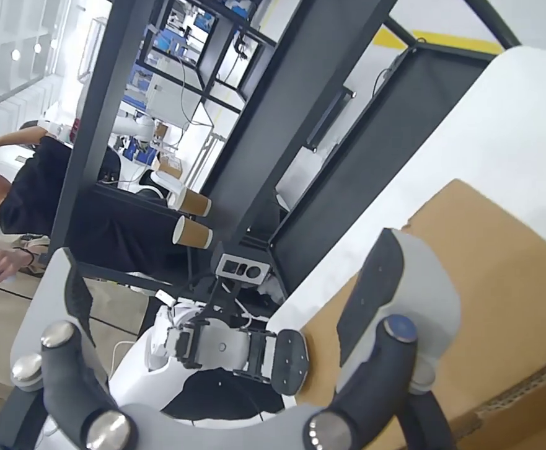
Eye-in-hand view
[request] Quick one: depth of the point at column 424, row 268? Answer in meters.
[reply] 0.086 m, roughly.
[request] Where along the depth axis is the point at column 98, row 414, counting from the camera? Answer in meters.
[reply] Looks like 0.059 m.
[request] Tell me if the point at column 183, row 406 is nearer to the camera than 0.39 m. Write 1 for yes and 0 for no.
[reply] 0
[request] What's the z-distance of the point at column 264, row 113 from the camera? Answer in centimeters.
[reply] It's 69.7 cm away.
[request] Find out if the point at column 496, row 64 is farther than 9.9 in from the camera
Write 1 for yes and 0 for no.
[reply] 1
